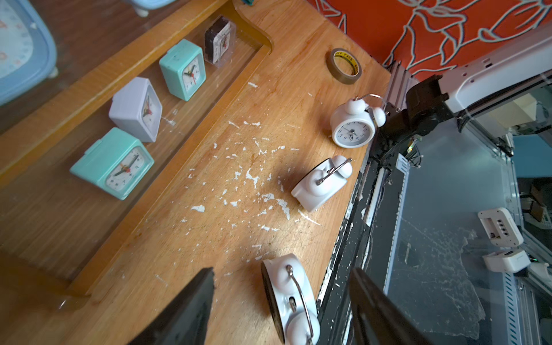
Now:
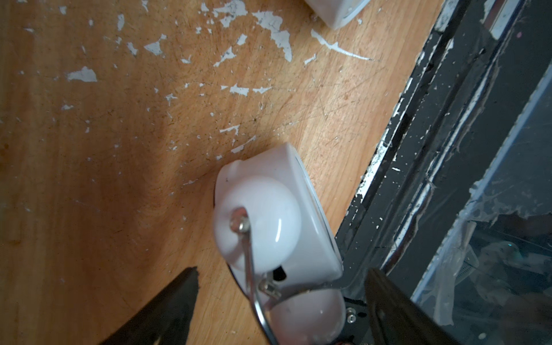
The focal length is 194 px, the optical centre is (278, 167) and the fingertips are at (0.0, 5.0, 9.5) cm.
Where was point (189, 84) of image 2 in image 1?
[244, 221]
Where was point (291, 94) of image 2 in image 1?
[288, 234]
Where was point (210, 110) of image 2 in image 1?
[250, 234]
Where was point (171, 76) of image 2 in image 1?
[237, 216]
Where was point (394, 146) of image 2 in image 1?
[335, 270]
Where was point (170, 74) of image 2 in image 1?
[237, 215]
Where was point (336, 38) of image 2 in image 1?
[307, 214]
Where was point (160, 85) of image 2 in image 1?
[231, 218]
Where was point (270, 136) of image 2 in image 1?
[275, 253]
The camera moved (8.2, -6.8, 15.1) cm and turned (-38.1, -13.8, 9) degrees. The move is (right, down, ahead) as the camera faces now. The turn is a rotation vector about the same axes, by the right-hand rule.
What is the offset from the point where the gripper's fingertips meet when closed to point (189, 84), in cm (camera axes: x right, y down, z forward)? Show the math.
Match in image 1: (244, 221)
Lens distortion: small
Corrected for the turn = (244, 221) rotated by (38.1, 13.8, -9) degrees = (291, 87)
Disparity in x = 291 - 189 = 102 px
Pixels from centre = 291 - 278 = 13 px
Depth = (focal length * move right - pixels from centre * move ahead) / disparity = (194 * 8.2 - 13 * 15.1) / 102 = (1590.8 - 196.3) / 102 = 1394.5 / 102 = 13.7 cm
Right of the camera: about -6.3 cm
Down from the camera: about -5.4 cm
Offset = (right, down, depth) - fingertips = (-6.3, -5.4, 13.7) - (0.0, 5.0, 9.5) = (-6.3, -10.4, 4.2) cm
Would closing now pinch that exact spot? no
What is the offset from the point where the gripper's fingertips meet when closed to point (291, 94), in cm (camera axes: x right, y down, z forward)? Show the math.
Match in image 1: (288, 234)
Lens distortion: small
Corrected for the turn = (288, 234) rotated by (38.1, 13.8, -9) degrees = (338, 93)
Disparity in x = 338 - 291 = 47 px
Pixels from centre = 338 - 278 = 60 px
Depth = (focal length * move right - pixels from centre * move ahead) / disparity = (194 * 8.2 - 60 * 15.1) / 47 = (1590.8 - 906) / 47 = 684.8 / 47 = 14.6 cm
Right of the camera: about 1.0 cm
Down from the camera: about -5.1 cm
Offset = (right, down, depth) - fingertips = (1.0, -5.1, 14.6) - (0.0, 5.0, 9.5) = (1.0, -10.1, 5.1) cm
Would closing now pinch that exact spot? no
